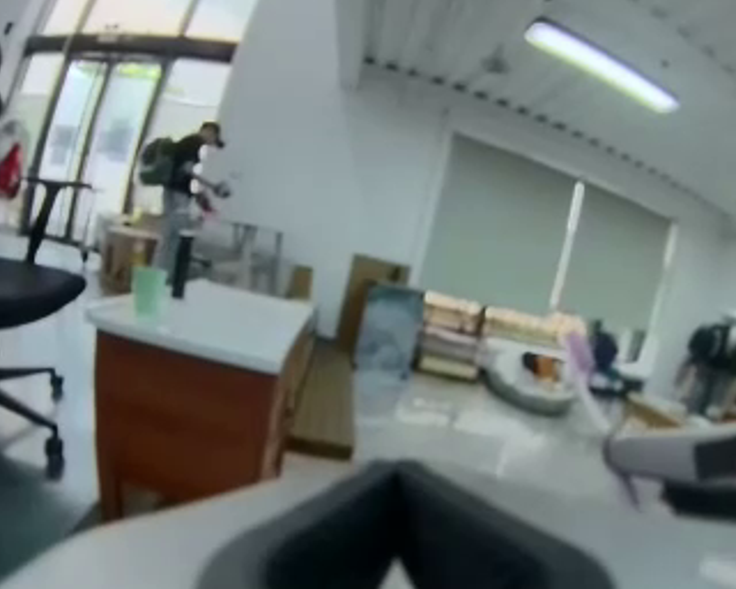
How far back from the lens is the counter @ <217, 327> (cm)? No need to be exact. about 71 centimeters
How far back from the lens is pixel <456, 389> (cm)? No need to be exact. about 301 centimeters
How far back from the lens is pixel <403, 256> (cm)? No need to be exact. about 349 centimeters
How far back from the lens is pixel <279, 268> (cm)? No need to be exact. about 328 centimeters
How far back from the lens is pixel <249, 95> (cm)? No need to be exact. about 312 centimeters
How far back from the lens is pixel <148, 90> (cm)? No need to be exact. about 330 centimeters
